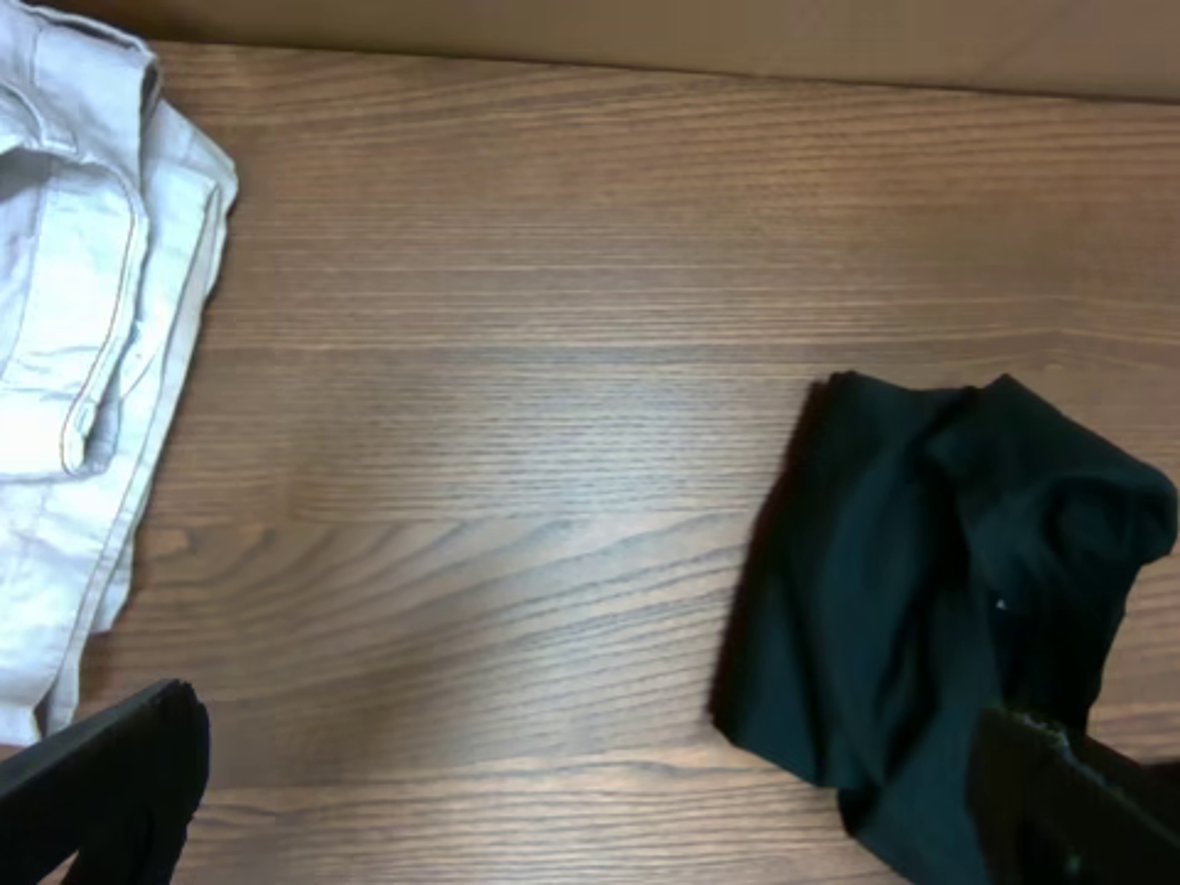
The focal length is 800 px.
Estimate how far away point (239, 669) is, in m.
0.381
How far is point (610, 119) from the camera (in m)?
0.452
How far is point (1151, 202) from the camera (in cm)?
50.8
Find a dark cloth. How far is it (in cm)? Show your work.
Pixel: (964, 527)
Endpoints: (837, 788), (1029, 392)
Size in pixels = sqrt((1029 - 837)^2 + (788 - 392)^2) = 440 px
Actual size: about 23.2 cm
Distance from the camera = focal length * actual size / size in pixels = 800 * 23.2 / 440 = 42.2 cm
